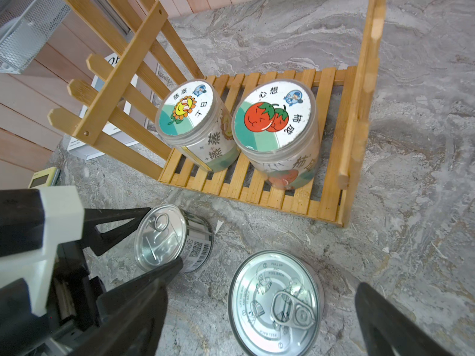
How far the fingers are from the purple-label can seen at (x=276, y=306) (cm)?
Around 7.8 cm

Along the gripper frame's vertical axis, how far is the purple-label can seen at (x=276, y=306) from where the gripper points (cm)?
Down 6.8 cm

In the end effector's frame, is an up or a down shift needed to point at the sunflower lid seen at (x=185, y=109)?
Up

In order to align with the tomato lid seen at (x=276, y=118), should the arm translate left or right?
Right

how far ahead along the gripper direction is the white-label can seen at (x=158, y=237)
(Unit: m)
Around 0.127 m

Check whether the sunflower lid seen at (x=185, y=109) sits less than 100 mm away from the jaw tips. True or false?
False

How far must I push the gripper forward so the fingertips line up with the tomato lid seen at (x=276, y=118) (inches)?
Around 5.1 in

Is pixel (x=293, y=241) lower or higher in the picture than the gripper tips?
Higher

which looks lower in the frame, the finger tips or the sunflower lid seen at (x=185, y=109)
The finger tips

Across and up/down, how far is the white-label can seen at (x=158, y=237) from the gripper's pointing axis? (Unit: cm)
Left 12.6 cm and down 8.3 cm

